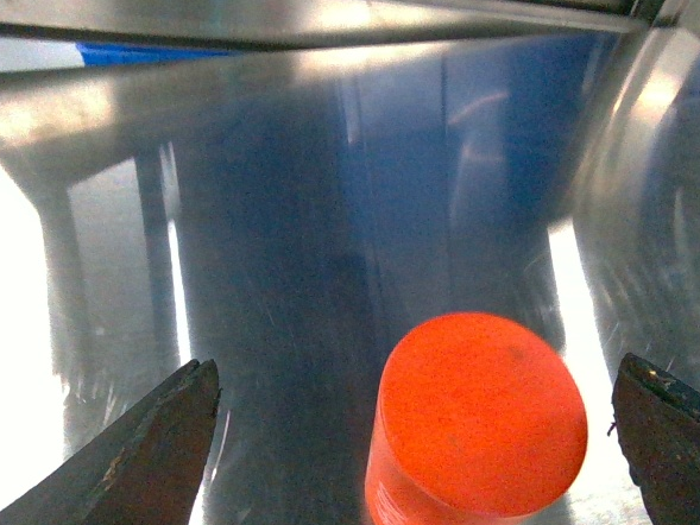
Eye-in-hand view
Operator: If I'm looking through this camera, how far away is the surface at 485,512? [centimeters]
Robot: approx. 9.1 centimeters
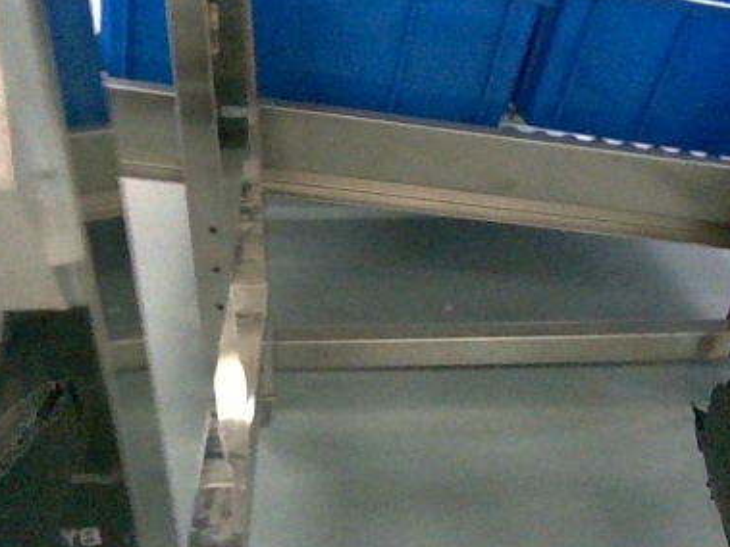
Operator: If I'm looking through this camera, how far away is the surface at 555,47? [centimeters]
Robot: approx. 83.9 centimeters
